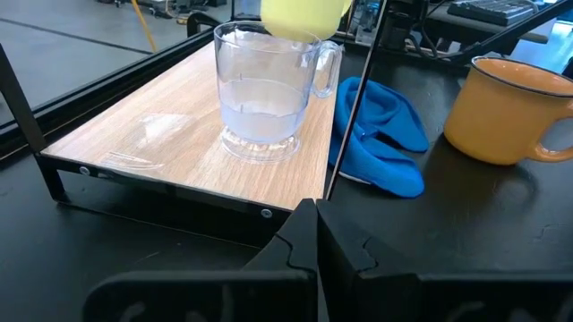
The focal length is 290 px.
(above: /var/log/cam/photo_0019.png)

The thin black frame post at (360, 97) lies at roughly 13.2 centimetres from the camera.
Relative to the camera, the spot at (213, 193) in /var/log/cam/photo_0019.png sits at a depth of 18.6 centimetres.
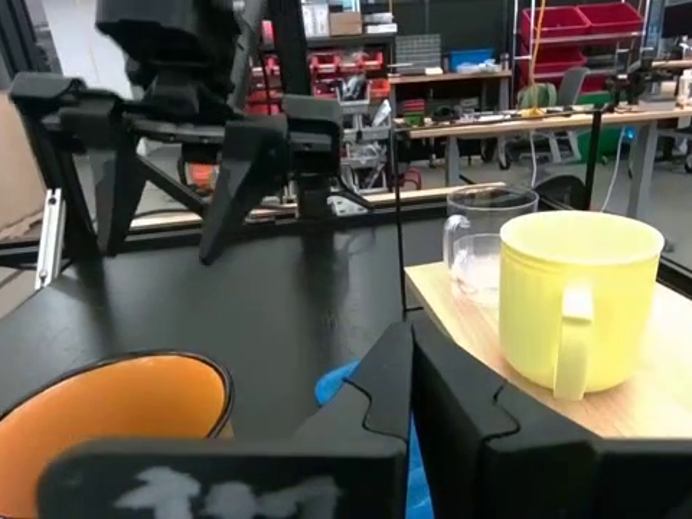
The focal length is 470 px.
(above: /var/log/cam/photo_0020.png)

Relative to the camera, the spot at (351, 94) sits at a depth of 223.5 centimetres.
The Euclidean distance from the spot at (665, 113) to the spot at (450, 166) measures 111.1 centimetres.
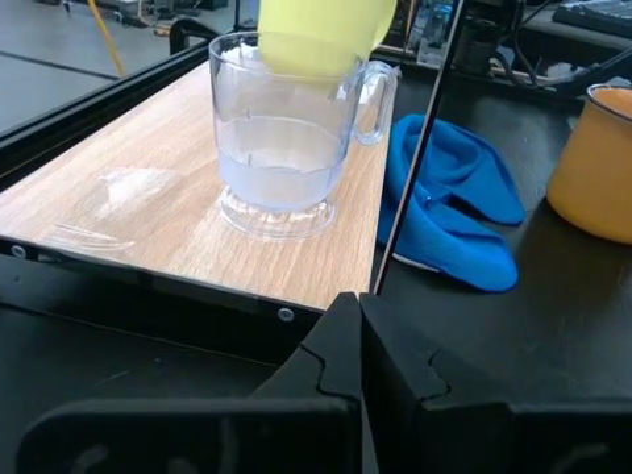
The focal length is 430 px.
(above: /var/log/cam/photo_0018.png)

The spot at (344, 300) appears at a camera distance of 9.9 centimetres.
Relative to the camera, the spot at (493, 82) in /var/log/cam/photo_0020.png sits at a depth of 380.4 centimetres.
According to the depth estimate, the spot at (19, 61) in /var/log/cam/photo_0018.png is 277.1 centimetres from the camera.
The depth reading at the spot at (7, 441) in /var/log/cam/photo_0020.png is 21.0 centimetres.
